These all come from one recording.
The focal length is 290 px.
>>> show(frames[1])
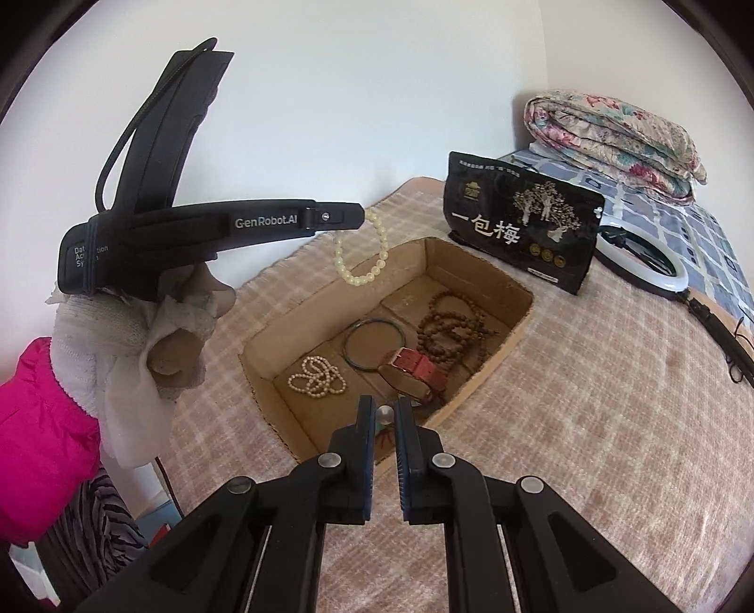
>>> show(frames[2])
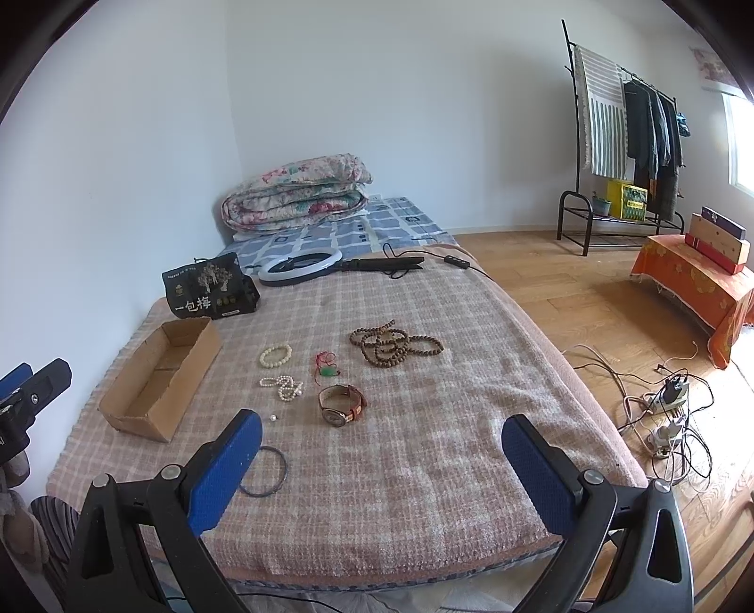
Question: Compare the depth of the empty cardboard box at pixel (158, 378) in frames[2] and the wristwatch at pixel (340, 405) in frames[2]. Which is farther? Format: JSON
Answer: {"answer": "empty cardboard box"}

